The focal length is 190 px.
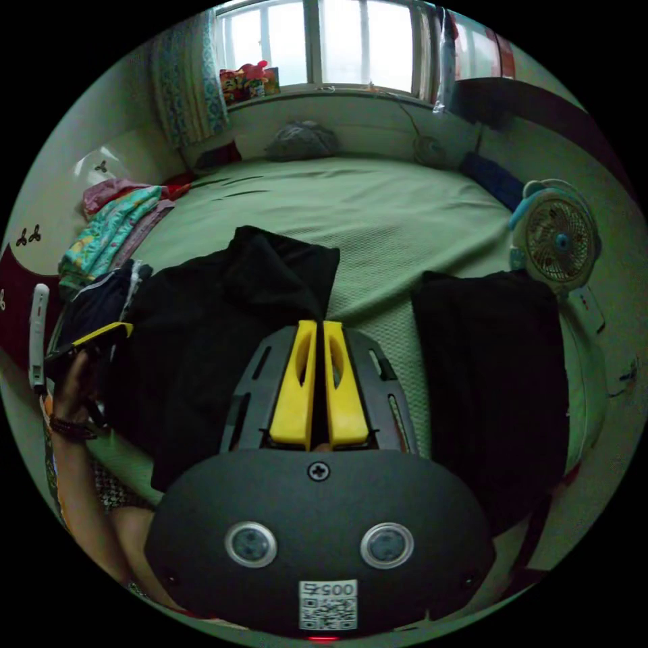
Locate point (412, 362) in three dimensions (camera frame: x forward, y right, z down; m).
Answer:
(0.235, 0.116, 0.044)

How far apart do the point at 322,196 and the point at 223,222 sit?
1.035 feet

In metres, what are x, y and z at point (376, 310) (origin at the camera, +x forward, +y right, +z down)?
(0.266, 0.075, -0.029)

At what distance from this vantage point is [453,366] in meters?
0.176

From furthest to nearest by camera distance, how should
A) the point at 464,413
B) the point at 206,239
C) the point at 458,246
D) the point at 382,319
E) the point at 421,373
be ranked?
1. the point at 206,239
2. the point at 458,246
3. the point at 382,319
4. the point at 421,373
5. the point at 464,413

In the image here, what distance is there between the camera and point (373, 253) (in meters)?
0.349

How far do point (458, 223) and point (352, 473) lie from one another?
64.9cm

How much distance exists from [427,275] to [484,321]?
0.123 meters

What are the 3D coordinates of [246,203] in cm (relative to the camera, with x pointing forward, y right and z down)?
(51.2, -26.3, -41.7)

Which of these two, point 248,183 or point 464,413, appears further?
point 248,183

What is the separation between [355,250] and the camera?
1.155ft

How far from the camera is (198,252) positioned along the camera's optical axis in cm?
37.8

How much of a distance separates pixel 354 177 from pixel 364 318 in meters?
0.717

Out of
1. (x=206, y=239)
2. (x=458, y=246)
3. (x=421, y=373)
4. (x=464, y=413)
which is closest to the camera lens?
(x=464, y=413)

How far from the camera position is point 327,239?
0.364 metres

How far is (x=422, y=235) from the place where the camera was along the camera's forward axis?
0.373m

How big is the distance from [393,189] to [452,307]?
60.6cm

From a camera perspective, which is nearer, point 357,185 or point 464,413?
point 464,413

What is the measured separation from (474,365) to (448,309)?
7.2 centimetres

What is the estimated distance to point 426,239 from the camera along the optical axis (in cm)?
36.5

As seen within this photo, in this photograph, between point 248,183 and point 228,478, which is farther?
point 248,183

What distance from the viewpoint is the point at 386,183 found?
1.907 feet

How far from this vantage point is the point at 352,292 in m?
0.292
